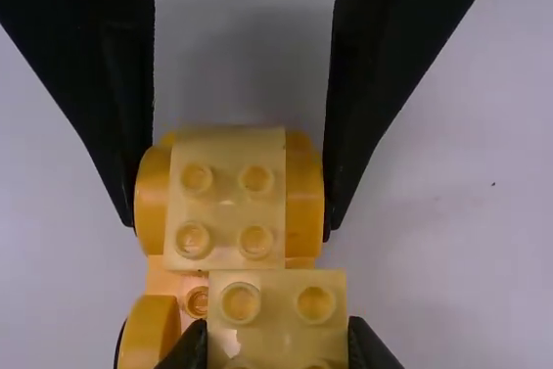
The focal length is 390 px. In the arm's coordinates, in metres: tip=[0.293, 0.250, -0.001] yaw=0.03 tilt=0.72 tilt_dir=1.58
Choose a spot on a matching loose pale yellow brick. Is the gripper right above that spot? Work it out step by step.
Matching loose pale yellow brick: pixel (276, 353)
Where the gripper would land: (280, 341)
Error right in the image ≈ -0.001 m
Error up in the image ≈ -0.001 m
Image right, in the arm's axes = (cos(yaw), sin(yaw)) = (cos(0.03), sin(0.03)) = (1.000, 0.030)
Image up, in the arm's axes = (-sin(yaw), cos(yaw)) = (-0.030, 1.000)
Move = error right * image right + error up * image up = -0.001 * (1.000, 0.030) + (-0.001) * (-0.030, 1.000) = (-0.001, -0.001) m
Target = tip + move = (0.293, 0.250) + (-0.001, -0.001) = (0.292, 0.249) m
Distance to move = sqrt((-0.001)^2 + (-0.001)^2) = 0.001 m
Lined up (within 0.02 m)? 0.001 < 0.02, so yes
